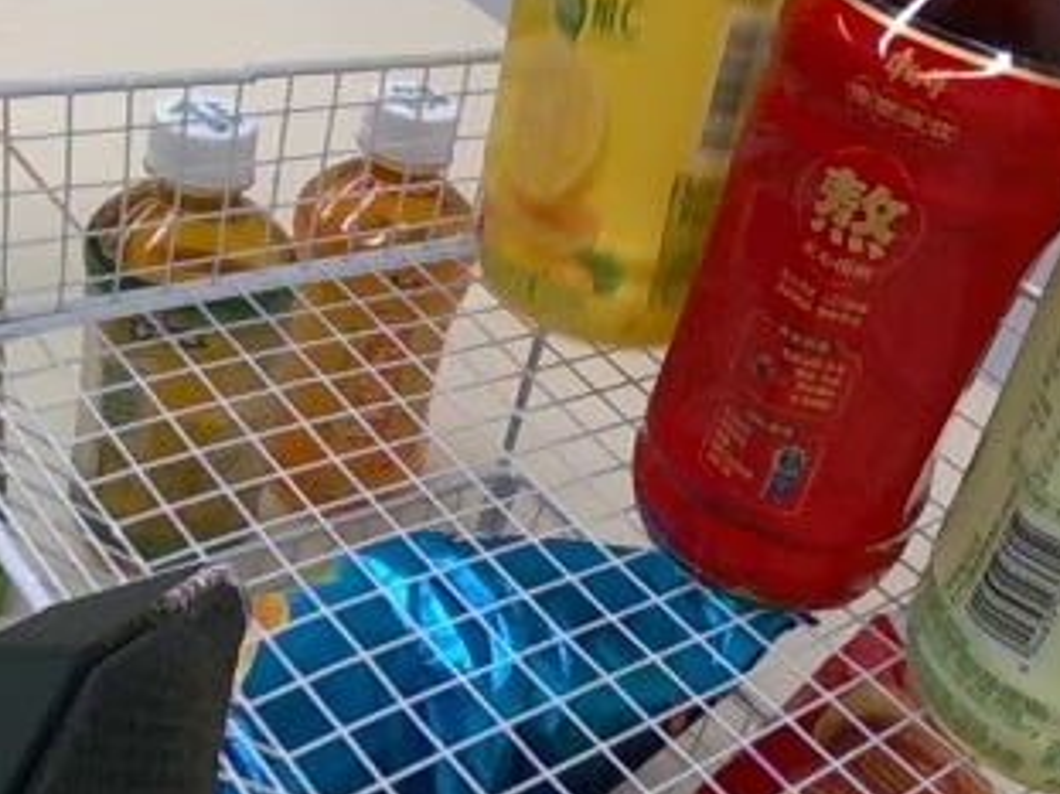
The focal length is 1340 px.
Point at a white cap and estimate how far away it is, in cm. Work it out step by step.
Position in the image: (202, 144)
Edge pixels: (152, 133), (256, 150)
Size in pixels = √((256 − 152)² + (150 − 133)²) = 105 px
Real size ≈ 2.7 cm
Distance from the camera = focal length × real size ÷ size in pixels = 1340 × 2.7 ÷ 105 = 34.5 cm
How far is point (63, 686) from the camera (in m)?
0.07
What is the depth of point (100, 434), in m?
0.38
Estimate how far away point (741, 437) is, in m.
0.25
